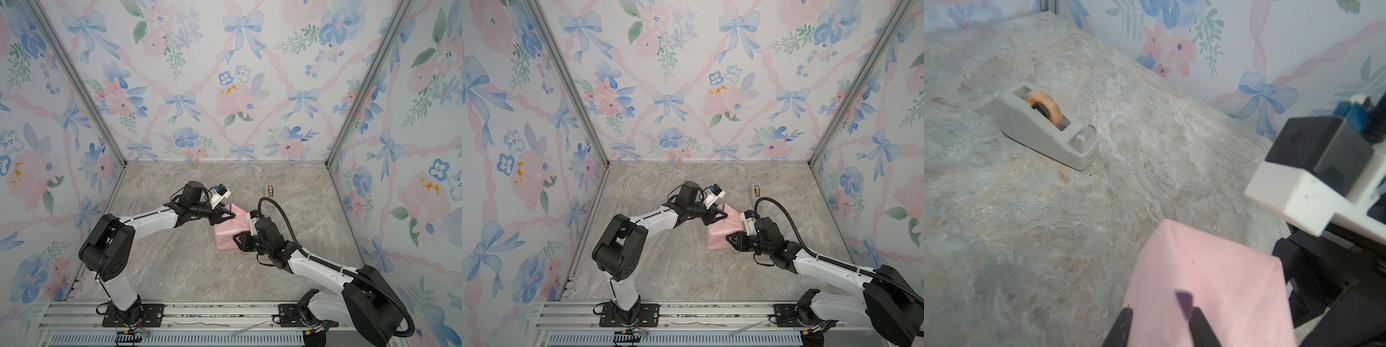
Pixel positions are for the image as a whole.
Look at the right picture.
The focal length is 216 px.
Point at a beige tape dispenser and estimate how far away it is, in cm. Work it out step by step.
Position in the image: (1046, 127)
Opposite edges: (1034, 150), (1058, 105)
Span in the image = √((1058 − 1034)² + (150 − 105)²) = 51 px
Actual span ≈ 6.3 cm
Distance = focal length × actual span / span in the image = 216 × 6.3 / 51 = 26.7 cm
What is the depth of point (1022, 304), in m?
0.192
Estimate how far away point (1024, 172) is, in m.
0.263
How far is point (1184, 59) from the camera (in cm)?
55.1
